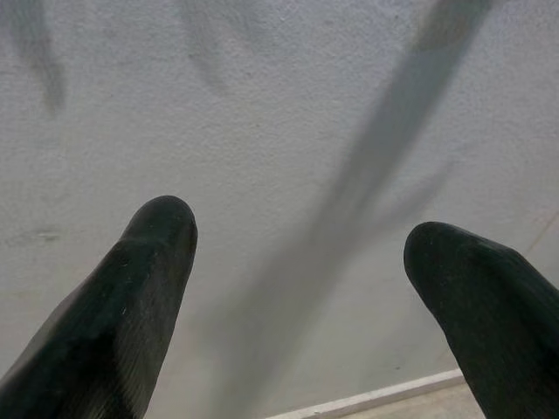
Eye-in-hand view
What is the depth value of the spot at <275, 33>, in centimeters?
About 17.7 centimeters.
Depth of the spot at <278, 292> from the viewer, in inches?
13.8 inches, roughly.
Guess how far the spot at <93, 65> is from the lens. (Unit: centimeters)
The camera is 16.8 centimeters from the spot at <93, 65>.
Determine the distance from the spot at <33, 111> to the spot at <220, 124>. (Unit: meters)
roughly 0.093 meters
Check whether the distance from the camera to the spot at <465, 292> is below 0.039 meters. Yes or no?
No.
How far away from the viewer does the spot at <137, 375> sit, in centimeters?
6.6 centimeters from the camera.
